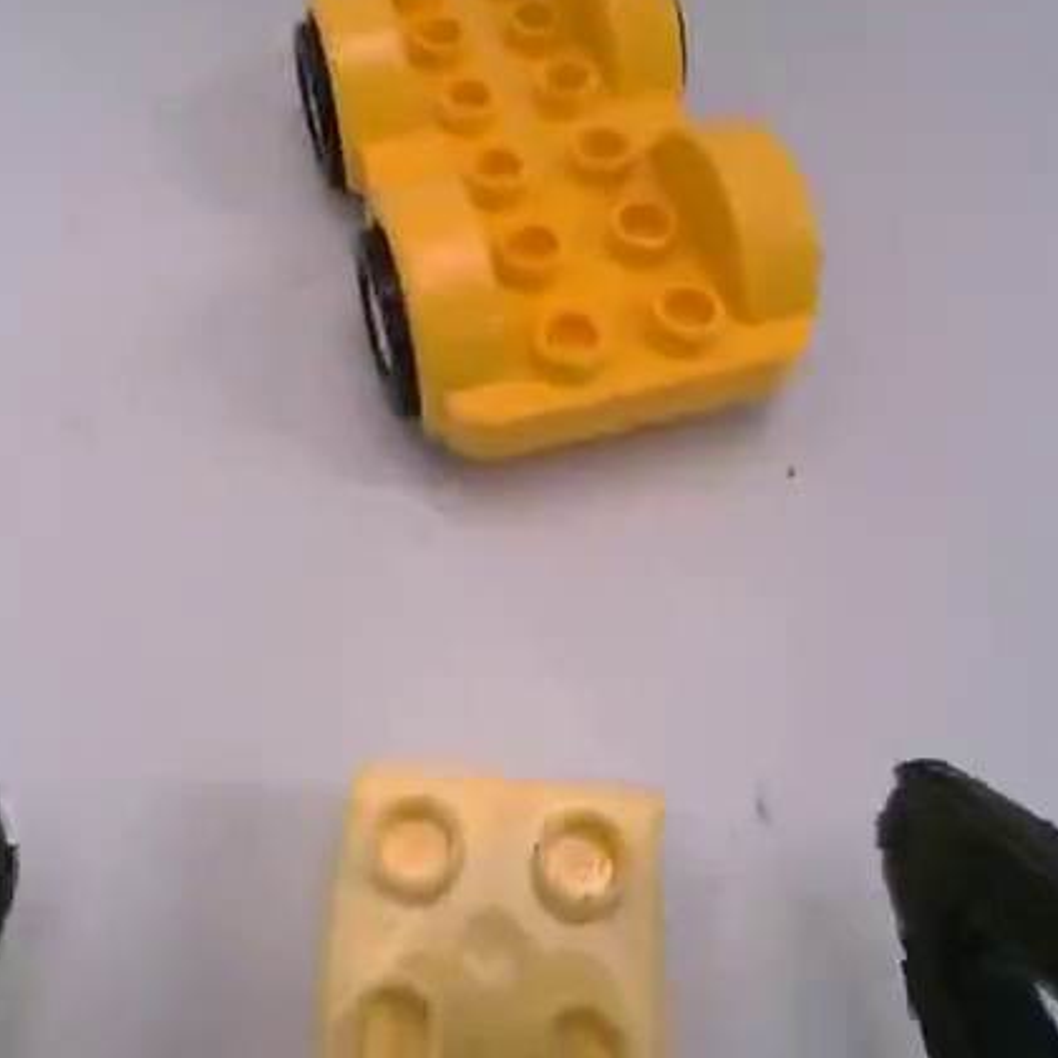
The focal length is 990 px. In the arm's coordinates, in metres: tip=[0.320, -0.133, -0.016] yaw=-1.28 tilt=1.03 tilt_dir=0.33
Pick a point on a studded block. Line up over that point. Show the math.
Studded block: at (487, 938)
Where the gripper would land: (450, 825)
Gap right in the image ~ 0.003 m
Gap up in the image ~ -0.010 m
Image right, in the arm's axes = (cos(yaw), sin(yaw)) = (cos(-1.28), sin(-1.28)) = (0.287, -0.958)
Image up, in the arm's axes = (-sin(yaw), cos(yaw)) = (0.958, 0.287)
Move = gap right * image right + gap up * image up = 0.003 * (0.287, -0.958) + (-0.010) * (0.958, 0.287) = (-0.009, -0.006) m
New position = tip + move = (0.320, -0.133) + (-0.009, -0.006) = (0.311, -0.139) m
Length of the move = sqrt((-0.009)**2 + (-0.006)**2) = 0.011 m
Lined up already (within 0.02 m)? 0.011 < 0.02, so yes
